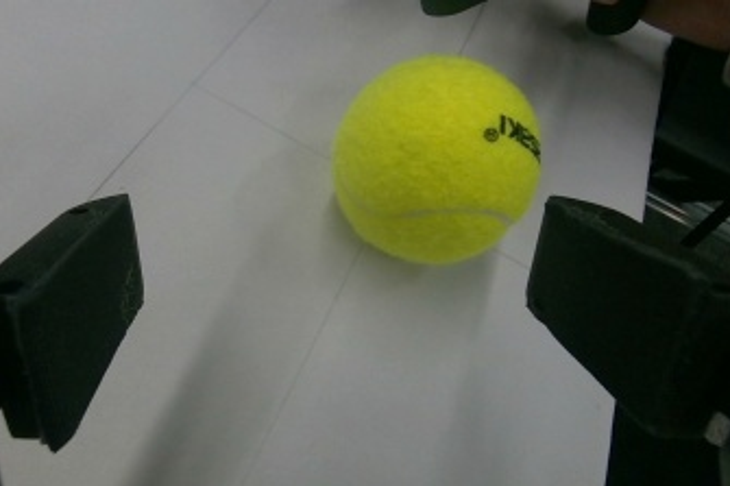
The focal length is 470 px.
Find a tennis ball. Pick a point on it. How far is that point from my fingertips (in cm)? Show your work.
Where the fingertips would meet: pixel (325, 241), depth ≈ 10.8 cm
Tennis ball: pixel (439, 134), depth ≈ 12.8 cm
Ahead = object depth - fingertip depth = 12.8 - 10.8 = 2.0 cm
Right of the fingertips ≈ 3.2 cm
Down from the fingertips ≈ -3.0 cm
Distance = √(ahead² + right² + down²) = √(2.0² + 3.2² + (-3.0)²) = 4.8 cm
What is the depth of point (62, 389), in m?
0.066
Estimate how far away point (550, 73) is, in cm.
24.8
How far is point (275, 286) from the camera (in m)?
0.166
